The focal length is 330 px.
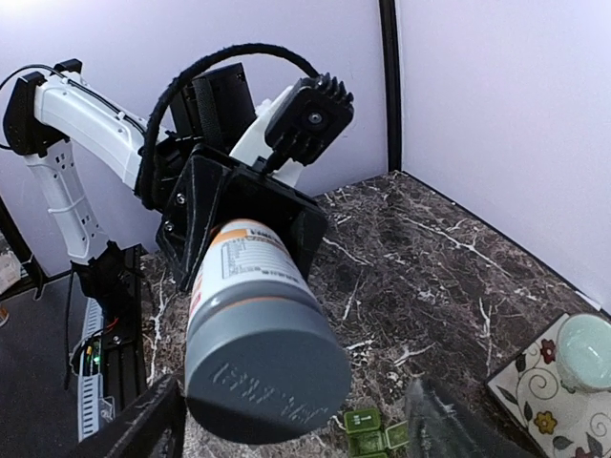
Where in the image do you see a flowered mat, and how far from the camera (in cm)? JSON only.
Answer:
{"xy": [535, 386], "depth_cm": 31.6}

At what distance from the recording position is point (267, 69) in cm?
66.1

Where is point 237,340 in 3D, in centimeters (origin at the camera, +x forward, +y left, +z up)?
(8.0, 1.5, -2.8)

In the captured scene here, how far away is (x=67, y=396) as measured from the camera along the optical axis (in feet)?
1.300

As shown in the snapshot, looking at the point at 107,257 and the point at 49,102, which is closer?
the point at 49,102

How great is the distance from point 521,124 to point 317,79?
527 mm

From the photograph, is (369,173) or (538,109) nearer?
(538,109)

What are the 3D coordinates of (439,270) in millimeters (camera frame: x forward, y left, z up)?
(538, -253, -72)

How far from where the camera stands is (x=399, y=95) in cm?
79.1

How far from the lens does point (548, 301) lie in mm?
428

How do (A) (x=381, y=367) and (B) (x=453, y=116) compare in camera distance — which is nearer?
(A) (x=381, y=367)

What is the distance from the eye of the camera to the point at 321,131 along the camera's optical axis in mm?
180

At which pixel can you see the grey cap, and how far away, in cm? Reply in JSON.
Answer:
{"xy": [267, 377], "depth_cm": 8.5}

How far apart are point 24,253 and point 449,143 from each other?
104.7 centimetres

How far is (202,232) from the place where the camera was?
0.158 metres

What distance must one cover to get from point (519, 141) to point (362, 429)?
1.811ft

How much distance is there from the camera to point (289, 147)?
18.8 cm

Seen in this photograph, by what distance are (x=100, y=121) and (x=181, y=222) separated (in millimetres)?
203

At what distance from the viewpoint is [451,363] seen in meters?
0.390
